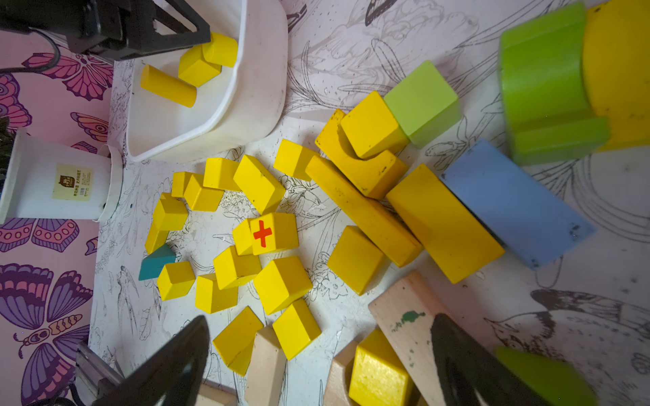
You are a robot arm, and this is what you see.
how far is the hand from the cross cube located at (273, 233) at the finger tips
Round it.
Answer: About 10 centimeters.
